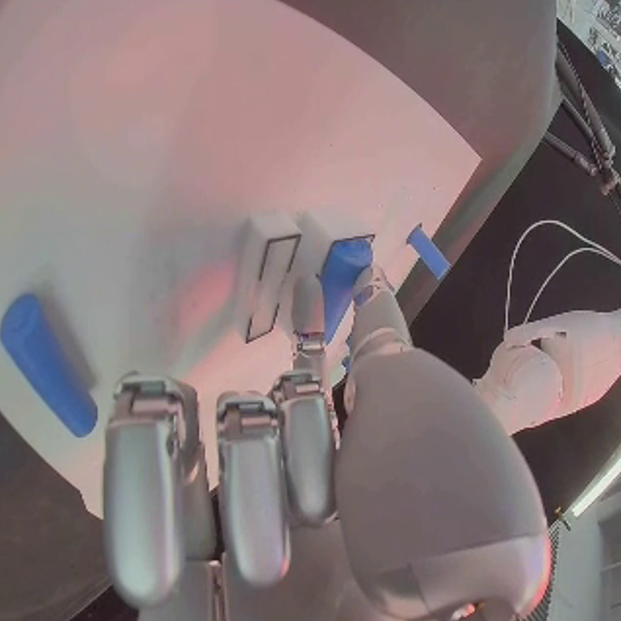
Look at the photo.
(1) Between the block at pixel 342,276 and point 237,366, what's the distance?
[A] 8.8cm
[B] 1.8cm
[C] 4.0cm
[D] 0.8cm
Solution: [A] 8.8cm
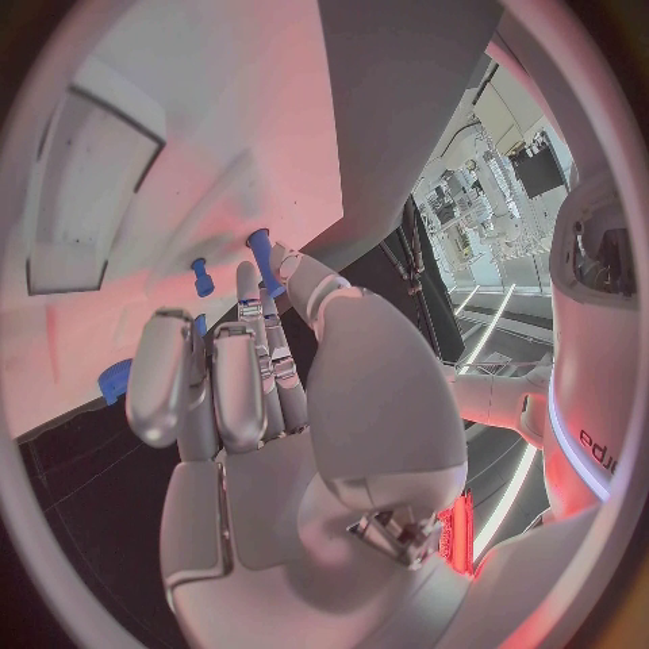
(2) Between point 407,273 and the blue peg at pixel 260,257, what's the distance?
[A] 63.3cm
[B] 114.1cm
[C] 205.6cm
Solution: [A] 63.3cm
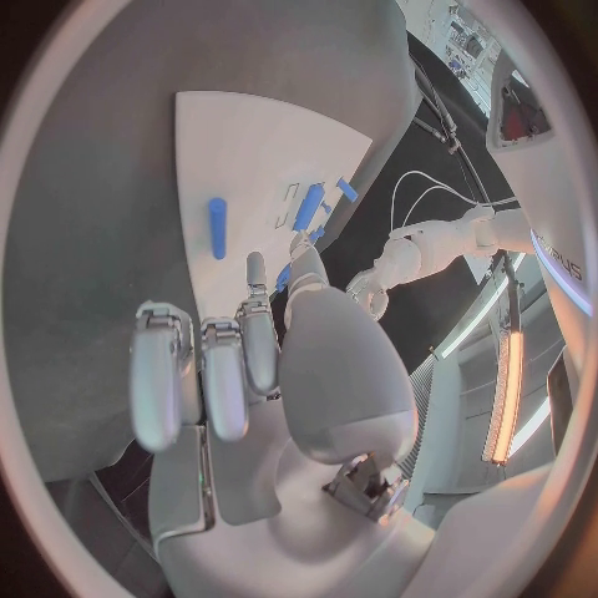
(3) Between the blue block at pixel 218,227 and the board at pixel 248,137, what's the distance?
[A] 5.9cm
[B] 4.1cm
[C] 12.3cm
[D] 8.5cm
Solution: [A] 5.9cm
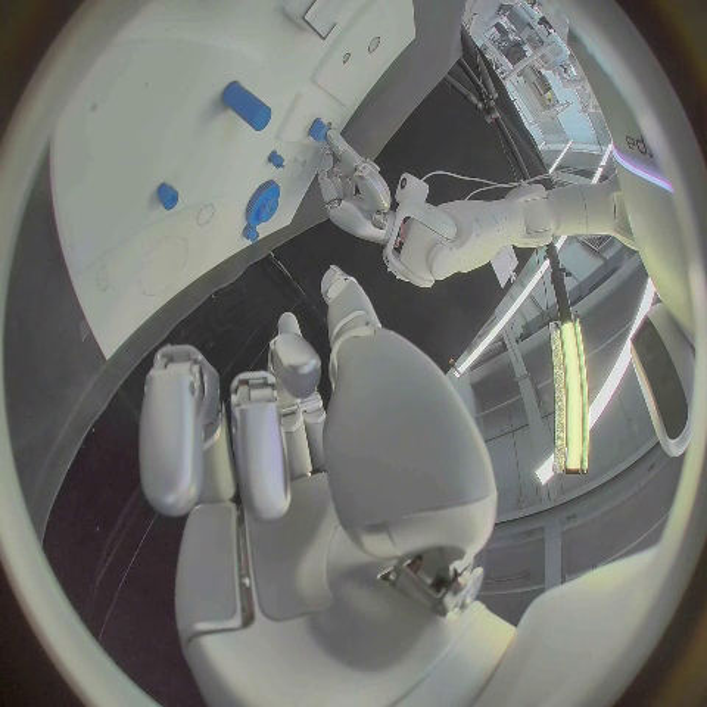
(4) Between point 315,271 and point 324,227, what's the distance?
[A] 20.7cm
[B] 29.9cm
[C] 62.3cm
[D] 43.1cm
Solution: [A] 20.7cm
